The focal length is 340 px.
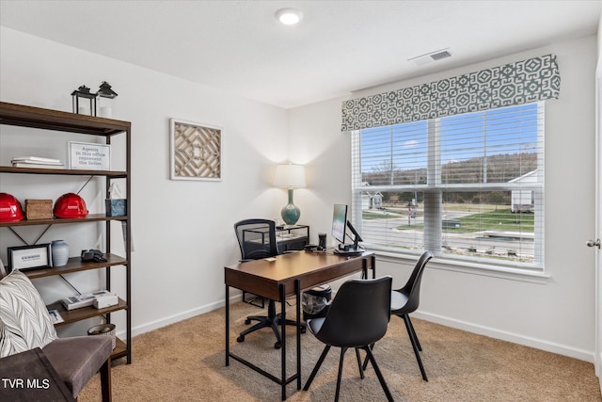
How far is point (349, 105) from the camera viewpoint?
389 centimetres

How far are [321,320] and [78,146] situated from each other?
6.77 ft

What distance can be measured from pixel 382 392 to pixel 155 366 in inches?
64.6

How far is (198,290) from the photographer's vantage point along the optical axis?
3.60m

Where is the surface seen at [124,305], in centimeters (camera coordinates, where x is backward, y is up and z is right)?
(-259, -80, -135)

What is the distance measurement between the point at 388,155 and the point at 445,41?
1321 mm

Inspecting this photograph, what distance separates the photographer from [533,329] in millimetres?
2768

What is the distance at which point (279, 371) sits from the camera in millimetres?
2426

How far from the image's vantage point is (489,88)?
2906 millimetres

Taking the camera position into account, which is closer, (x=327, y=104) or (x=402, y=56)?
(x=402, y=56)

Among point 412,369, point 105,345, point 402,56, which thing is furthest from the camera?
point 402,56

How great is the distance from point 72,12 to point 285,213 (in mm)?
2746

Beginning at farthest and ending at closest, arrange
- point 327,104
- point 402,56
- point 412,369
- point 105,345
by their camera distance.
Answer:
point 327,104 > point 402,56 > point 412,369 > point 105,345

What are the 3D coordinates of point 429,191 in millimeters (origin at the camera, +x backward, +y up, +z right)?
(-3393, 94, 1285)

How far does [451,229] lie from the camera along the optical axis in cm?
328

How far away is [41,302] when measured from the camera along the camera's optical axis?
6.26ft

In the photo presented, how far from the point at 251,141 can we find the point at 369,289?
2800 mm

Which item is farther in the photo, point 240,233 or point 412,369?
point 240,233

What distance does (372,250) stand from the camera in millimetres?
3832

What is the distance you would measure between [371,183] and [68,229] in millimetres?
2916

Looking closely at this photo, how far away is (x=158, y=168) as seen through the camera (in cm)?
324

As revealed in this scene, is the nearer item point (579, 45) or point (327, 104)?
point (579, 45)

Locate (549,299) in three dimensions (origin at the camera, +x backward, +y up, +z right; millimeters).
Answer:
(-2691, -784, 1975)
